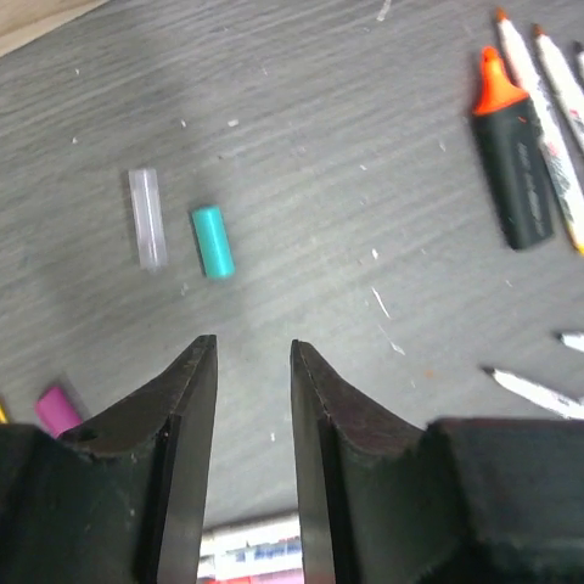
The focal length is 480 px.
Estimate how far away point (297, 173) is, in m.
0.218
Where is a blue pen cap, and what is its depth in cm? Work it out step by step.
Pixel: (207, 218)
Edges: (204, 206), (221, 277)
Size in the image = √((221 - 204)² + (277 - 206)²) = 73 px
True size ≈ 3.1 cm
Depth = focal length · true size / size in the image = 480 · 3.1 / 73 = 20.4 cm
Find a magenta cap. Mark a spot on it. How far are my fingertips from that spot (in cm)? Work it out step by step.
Where the fingertips would meet: pixel (251, 348), depth ≈ 14.9 cm
Magenta cap: pixel (56, 413), depth ≈ 20.1 cm
Forward = object depth - fingertip depth = 20.1 - 14.9 = 5.2 cm
Right of the fingertips ≈ -8.3 cm
Down from the fingertips ≈ 3.4 cm
Straight-line distance = √(forward² + right² + down²) = √(5.2² + (-8.3)² + 3.4²) = 10.4 cm
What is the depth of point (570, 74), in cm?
23.5
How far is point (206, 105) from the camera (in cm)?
20.5
